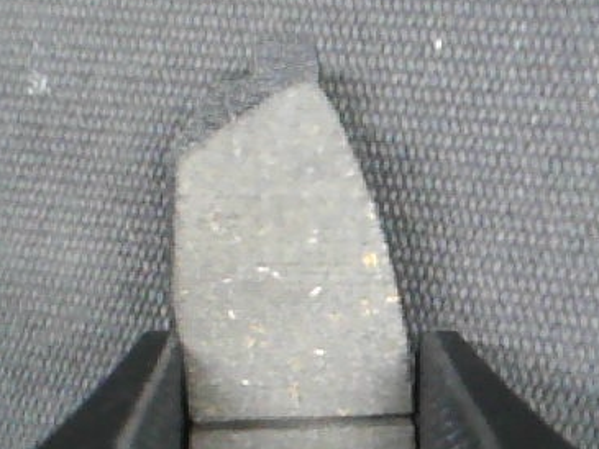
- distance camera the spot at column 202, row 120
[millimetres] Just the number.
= 120
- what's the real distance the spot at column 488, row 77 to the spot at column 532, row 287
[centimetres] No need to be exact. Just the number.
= 4
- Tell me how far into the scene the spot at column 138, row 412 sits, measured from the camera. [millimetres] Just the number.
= 92
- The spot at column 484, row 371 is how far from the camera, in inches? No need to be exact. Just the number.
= 4
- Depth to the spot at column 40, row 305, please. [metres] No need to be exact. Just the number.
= 0.15
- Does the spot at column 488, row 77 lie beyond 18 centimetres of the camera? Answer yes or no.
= No
